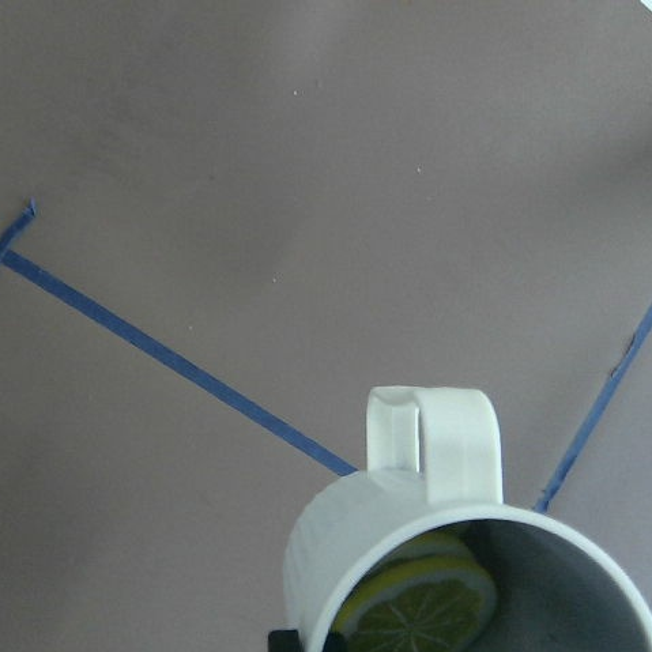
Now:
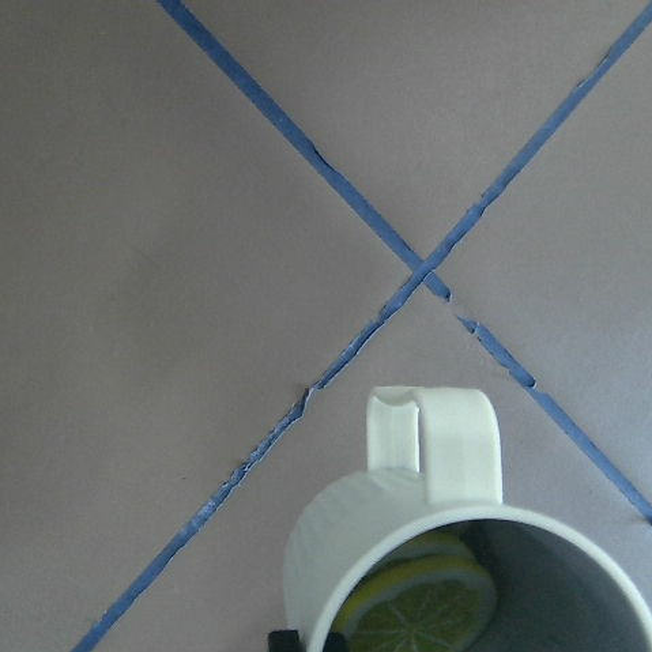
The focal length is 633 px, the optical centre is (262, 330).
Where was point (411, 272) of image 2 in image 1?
hidden
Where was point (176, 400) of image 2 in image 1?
out of view
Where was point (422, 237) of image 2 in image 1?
hidden
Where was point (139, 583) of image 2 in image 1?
out of view
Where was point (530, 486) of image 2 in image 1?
out of view
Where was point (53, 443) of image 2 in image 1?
out of view
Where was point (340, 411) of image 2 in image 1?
out of view
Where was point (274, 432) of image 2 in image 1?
out of view
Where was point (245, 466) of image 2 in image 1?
out of view
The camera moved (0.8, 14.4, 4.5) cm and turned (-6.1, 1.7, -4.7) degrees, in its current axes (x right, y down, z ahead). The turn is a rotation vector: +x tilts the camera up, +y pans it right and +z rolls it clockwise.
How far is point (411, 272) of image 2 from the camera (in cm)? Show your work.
Same point in image 1: hidden, so can't triangulate
Estimated depth: about 41.6 cm
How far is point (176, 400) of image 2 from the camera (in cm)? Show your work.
Same point in image 1: out of view, so can't triangulate
Estimated depth: about 39.4 cm
